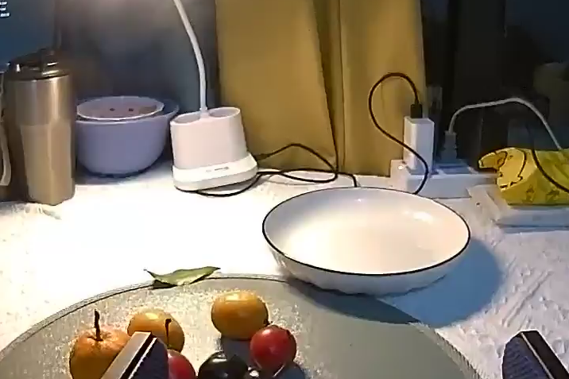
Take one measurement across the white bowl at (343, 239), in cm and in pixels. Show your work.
Real size ~ 17.1 cm
Opposite edges: (264, 234), (465, 246)
Size in pixels = sqrt((465 - 264)**2 + (246 - 234)**2) = 201 px
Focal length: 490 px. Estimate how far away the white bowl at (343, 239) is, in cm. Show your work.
Distance from the camera = focal length * real size / size in pixels = 490 * 17.1 / 201 = 41.7 cm
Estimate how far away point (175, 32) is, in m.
0.556
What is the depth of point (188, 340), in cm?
30.6
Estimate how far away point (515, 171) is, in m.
0.492
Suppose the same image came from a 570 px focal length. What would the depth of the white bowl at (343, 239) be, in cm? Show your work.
Distance from the camera = focal length * real size / size in pixels = 570 * 17.1 / 201 = 48.5 cm
